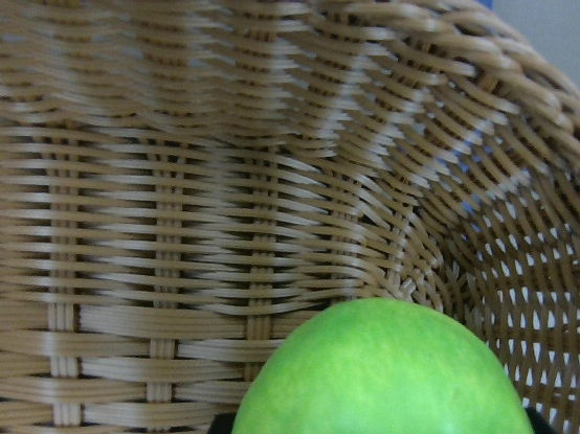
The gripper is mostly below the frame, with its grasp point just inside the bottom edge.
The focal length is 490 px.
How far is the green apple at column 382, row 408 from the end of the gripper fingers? Roughly 5.1 cm.
